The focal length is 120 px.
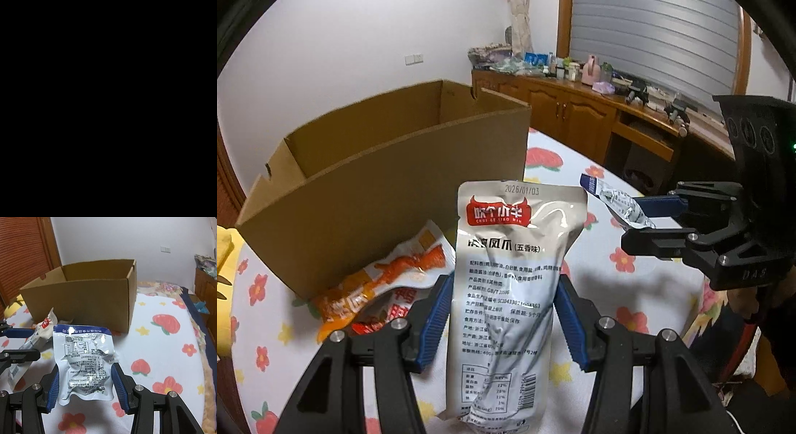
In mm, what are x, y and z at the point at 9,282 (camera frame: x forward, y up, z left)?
(693, 383, 795)

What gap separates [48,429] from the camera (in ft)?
0.35

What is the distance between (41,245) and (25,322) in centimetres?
114.1

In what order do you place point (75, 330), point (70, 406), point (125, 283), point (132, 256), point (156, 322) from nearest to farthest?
point (75, 330) < point (70, 406) < point (125, 283) < point (156, 322) < point (132, 256)

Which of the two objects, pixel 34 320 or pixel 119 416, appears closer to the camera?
pixel 119 416

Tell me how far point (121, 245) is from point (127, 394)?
2120 mm

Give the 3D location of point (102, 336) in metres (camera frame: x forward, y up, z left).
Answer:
(0.131, -0.012, 0.006)

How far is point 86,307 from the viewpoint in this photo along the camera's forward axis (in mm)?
245

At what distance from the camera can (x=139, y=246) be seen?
5.281ft

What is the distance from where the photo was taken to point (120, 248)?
1.70 meters

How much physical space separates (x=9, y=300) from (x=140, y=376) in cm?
106.2

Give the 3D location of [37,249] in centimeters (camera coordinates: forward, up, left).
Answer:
(90.0, 83.4, 69.6)

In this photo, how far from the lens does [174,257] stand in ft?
5.04

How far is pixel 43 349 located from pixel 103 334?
0.18 m

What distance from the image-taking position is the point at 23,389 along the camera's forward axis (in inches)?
6.28

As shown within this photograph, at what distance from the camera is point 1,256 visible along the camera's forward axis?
0.54m

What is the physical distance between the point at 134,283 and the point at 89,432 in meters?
0.32

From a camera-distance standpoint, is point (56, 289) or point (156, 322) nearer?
point (56, 289)

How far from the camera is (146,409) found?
0.181 ft

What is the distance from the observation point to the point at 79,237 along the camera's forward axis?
5.480 ft

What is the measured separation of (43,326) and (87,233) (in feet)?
7.18

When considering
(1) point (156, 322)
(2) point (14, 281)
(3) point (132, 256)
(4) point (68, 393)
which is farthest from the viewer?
(3) point (132, 256)

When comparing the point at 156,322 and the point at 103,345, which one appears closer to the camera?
the point at 103,345
